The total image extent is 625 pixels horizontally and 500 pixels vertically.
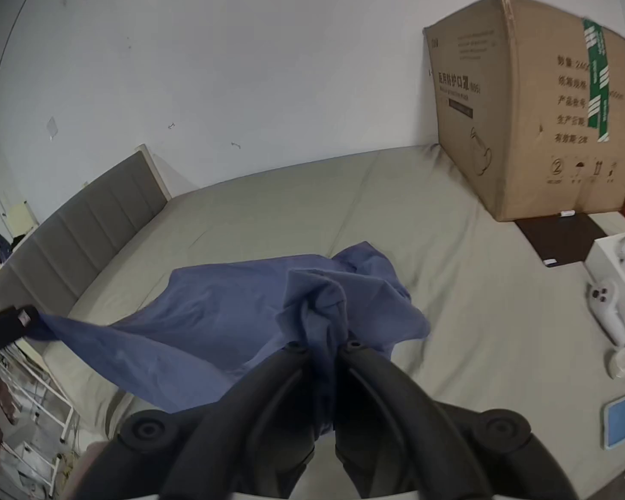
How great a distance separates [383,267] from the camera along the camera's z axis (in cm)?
42.2

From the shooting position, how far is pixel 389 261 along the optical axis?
0.446 metres

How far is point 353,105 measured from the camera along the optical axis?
0.875 meters

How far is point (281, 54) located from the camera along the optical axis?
2.516 feet

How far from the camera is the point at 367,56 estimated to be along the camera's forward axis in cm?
72.6

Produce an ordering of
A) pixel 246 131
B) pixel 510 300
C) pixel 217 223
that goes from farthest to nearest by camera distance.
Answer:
pixel 246 131
pixel 217 223
pixel 510 300

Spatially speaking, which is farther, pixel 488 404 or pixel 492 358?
pixel 492 358

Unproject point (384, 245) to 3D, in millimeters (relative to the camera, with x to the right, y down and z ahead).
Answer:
(155, -8, 511)

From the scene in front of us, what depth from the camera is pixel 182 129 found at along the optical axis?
1.043 m

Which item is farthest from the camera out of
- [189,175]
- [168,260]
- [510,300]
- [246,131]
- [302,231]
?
[189,175]

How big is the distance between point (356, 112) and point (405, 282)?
78.7cm

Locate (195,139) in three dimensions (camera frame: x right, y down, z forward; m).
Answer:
(-0.614, -0.557, 1.077)

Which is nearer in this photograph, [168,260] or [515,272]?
[515,272]

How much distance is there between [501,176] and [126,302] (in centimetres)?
106.7

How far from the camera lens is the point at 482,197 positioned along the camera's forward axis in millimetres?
529

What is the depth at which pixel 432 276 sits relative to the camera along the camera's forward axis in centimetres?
41.3

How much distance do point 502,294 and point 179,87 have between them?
1.421 meters

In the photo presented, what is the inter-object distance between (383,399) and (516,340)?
0.365 meters

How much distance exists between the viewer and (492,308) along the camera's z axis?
0.323 m

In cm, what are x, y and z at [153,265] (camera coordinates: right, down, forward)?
(-55.2, 6.3, 73.0)

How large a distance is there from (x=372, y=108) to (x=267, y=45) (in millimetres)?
520

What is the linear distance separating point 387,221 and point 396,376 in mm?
534

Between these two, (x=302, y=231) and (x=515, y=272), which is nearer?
(x=515, y=272)
